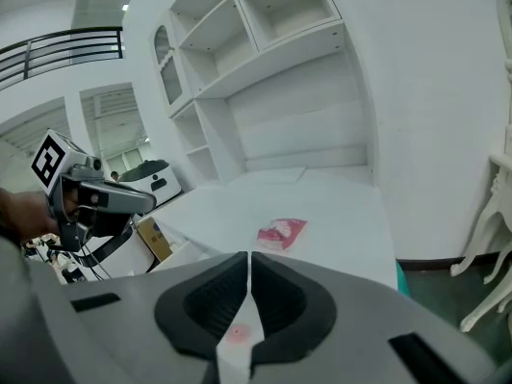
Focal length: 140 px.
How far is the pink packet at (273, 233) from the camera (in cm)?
31.9
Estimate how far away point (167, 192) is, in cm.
134.7
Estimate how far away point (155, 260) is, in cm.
112.3
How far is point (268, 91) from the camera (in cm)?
69.2
